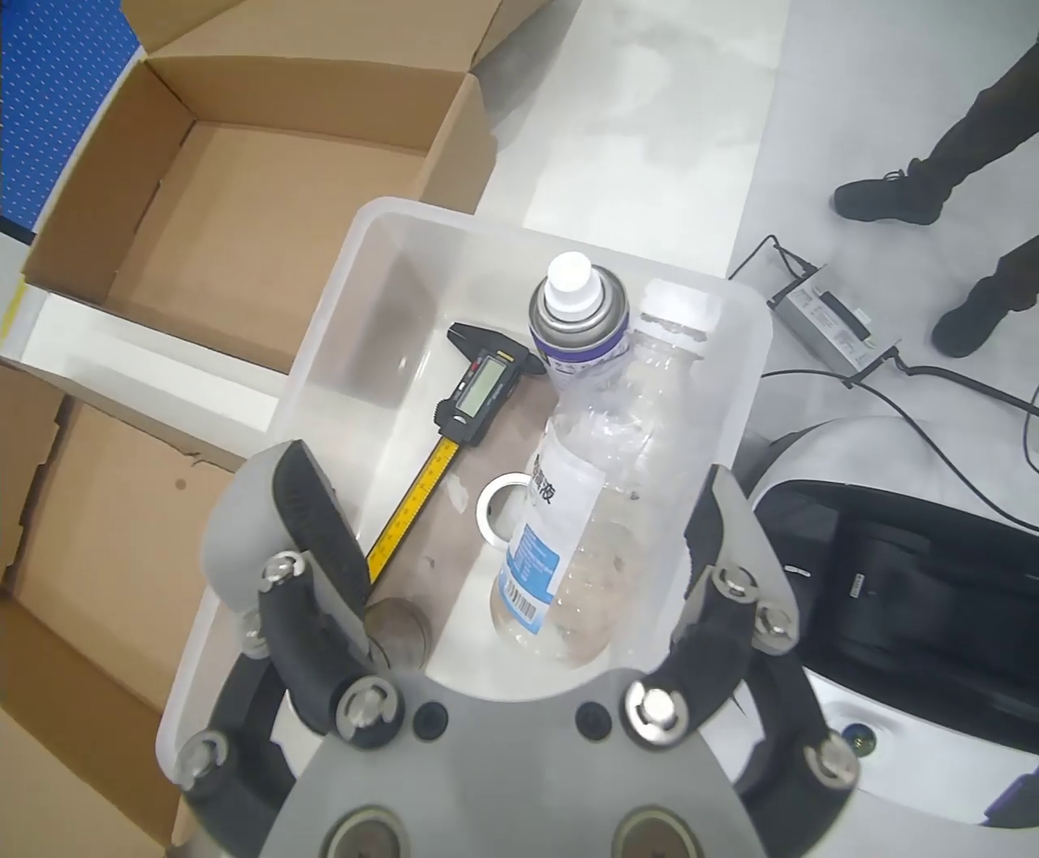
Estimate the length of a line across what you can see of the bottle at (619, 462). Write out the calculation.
Actual size ≈ 17.4 cm
Edge pixels: (554, 659), (679, 285)
Apparent size = √((679 − 554)² + (659 − 285)²) = 394 px
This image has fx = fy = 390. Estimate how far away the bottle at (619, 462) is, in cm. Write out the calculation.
Distance = focal length × actual size / apparent size = 390 × 17.4 / 394 = 17.2 cm
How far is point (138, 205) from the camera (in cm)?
33.2
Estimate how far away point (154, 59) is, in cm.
29.0
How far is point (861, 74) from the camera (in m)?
1.01
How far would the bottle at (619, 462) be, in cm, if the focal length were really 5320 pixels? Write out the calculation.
Distance = focal length × actual size / apparent size = 5320 × 17.4 / 394 = 234.9 cm
